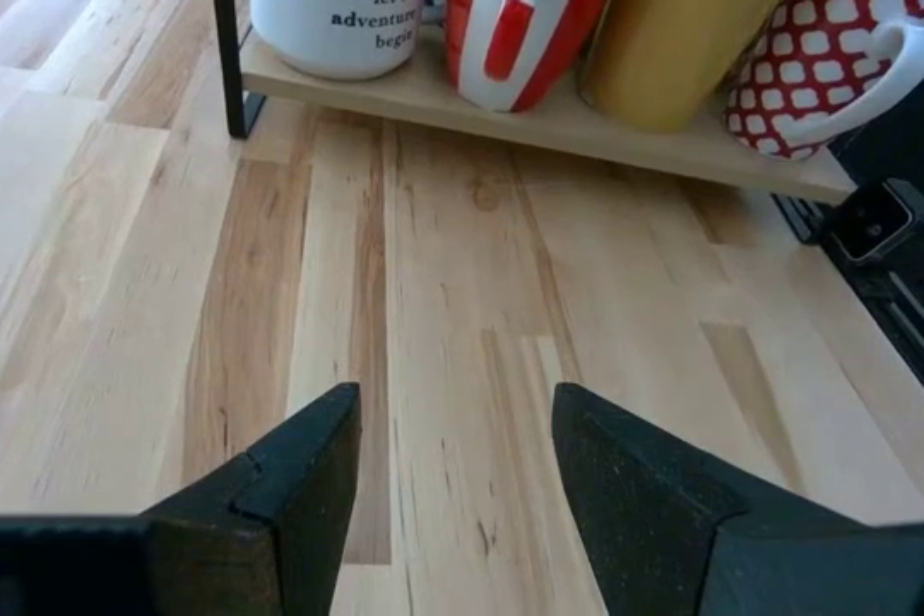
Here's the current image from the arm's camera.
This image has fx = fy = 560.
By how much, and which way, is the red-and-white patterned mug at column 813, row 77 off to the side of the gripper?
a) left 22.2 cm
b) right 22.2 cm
b
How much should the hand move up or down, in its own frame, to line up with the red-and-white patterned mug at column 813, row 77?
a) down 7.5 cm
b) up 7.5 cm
b
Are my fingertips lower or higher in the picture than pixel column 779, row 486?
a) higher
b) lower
a
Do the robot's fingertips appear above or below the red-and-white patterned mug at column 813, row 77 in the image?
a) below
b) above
a
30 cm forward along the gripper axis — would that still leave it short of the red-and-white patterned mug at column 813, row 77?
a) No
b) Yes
a
